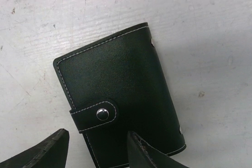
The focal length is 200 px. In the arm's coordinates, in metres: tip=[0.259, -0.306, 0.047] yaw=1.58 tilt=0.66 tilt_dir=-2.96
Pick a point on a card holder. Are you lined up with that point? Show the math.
Card holder: at (119, 91)
Going straight down, the gripper lands at: (98, 129)
Gap right in the picture ~ 0.015 m
Gap up in the picture ~ 0.032 m
Picture right, in the arm's axes = (cos(yaw), sin(yaw)) = (cos(1.58), sin(1.58)) = (-0.009, 1.000)
Picture up, in the arm's axes = (-sin(yaw), cos(yaw)) = (-1.000, -0.009)
Move = gap right * picture right + gap up * picture up = 0.015 * (-0.009, 1.000) + 0.032 * (-1.000, -0.009) = (-0.032, 0.015) m
Goal = tip + move = (0.259, -0.306) + (-0.032, 0.015) = (0.227, -0.291) m
Length of the move = sqrt((-0.032)**2 + 0.015**2) = 0.035 m
Lined up (within 0.02 m)? 0.035 >= 0.02, so no
